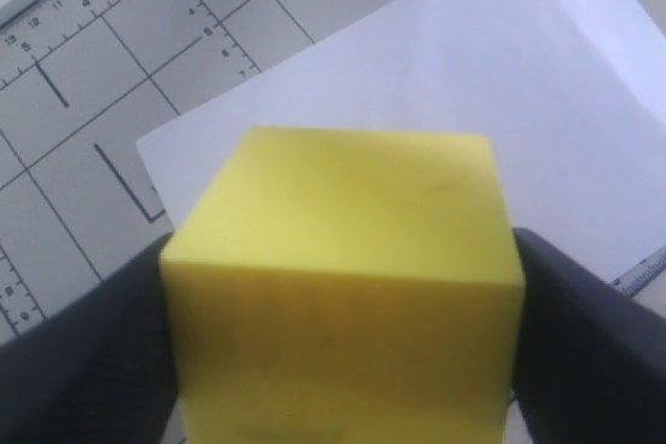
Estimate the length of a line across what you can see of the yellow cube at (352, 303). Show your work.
Physical size ≈ 6.1 cm
Opposite edges: (167, 297), (521, 309)
Size in the image = √((521 - 167)² + (309 - 297)²) = 354 px
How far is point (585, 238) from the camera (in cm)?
17.4
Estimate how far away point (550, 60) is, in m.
0.19
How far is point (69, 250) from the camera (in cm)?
18.9
